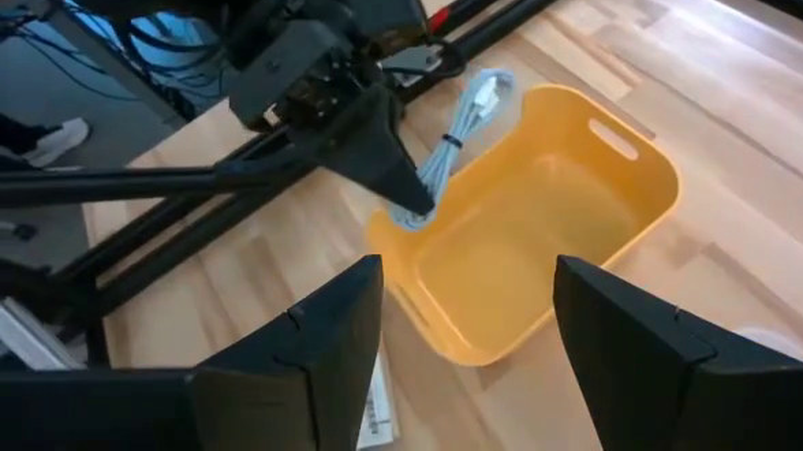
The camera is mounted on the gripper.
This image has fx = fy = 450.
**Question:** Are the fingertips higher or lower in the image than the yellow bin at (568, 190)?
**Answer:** Lower.

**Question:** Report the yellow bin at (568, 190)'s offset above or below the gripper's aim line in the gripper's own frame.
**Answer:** 7.1 centimetres down.

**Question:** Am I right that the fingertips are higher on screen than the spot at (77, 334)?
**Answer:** Yes.

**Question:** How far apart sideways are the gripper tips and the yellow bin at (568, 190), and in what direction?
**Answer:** 10.6 centimetres to the right.

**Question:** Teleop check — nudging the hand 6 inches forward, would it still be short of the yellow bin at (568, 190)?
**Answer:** Yes.

